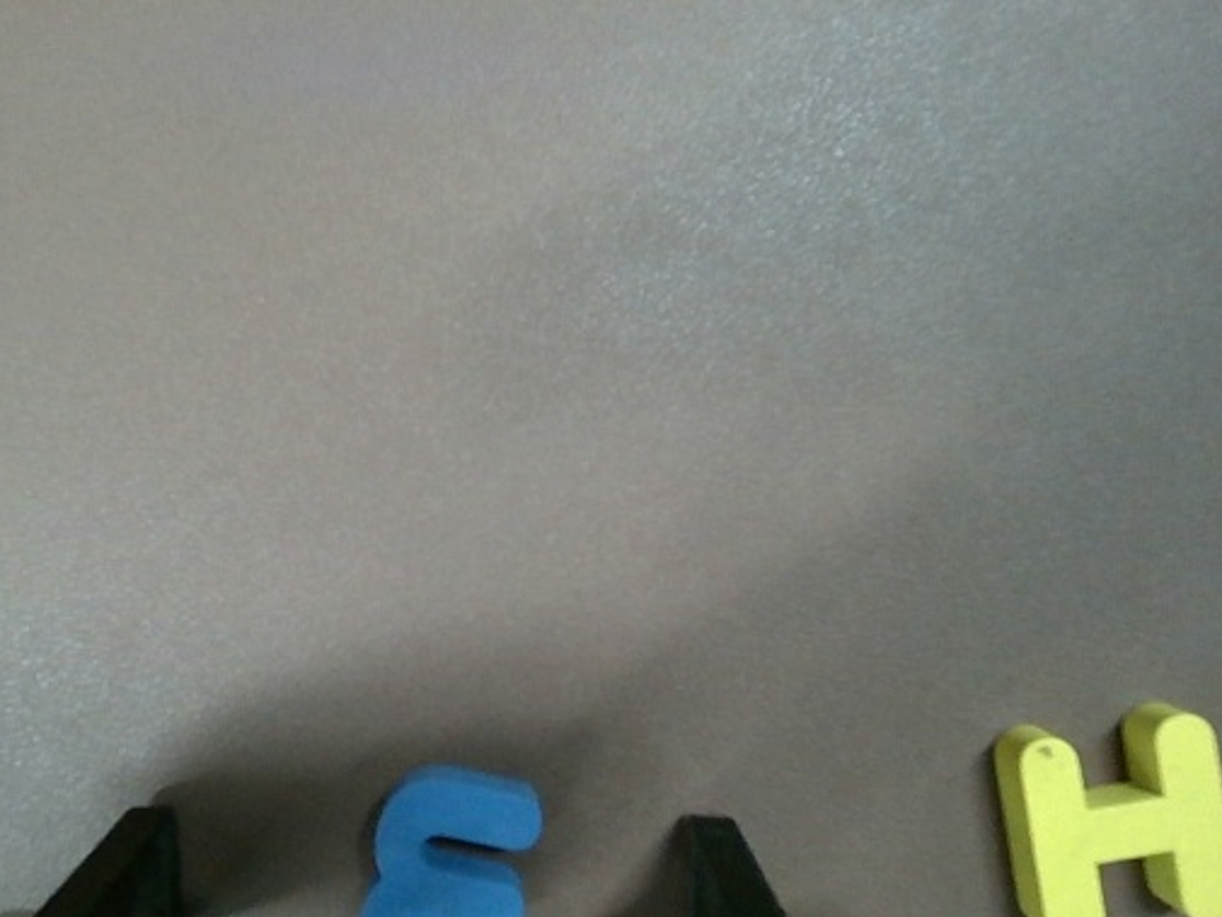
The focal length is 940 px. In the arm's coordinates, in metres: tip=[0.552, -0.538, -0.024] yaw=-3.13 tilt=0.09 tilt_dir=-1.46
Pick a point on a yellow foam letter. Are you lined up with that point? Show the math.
Yellow foam letter: at (1165, 816)
Spot straight below the gripper: (432, 865)
Gap right in the picture ≈ 0.111 m
Gap up in the picture ≈ 0.016 m
Picture right, in the arm's axes = (cos(yaw), sin(yaw)) = (cos(-3.13), sin(-3.13)) = (-1.000, -0.012)
Picture up, in the arm's axes = (-sin(yaw), cos(yaw)) = (0.012, -1.000)
Move = gap right * picture right + gap up * picture up = 0.111 * (-1.000, -0.012) + 0.016 * (0.012, -1.000) = (-0.111, -0.017) m
Goal = tip + move = (0.552, -0.538) + (-0.111, -0.017) = (0.441, -0.555) m
Distance to move = sqrt((-0.111)^2 + (-0.017)^2) = 0.112 m
Lined up (within 0.02 m)? 0.112 >= 0.02, so no
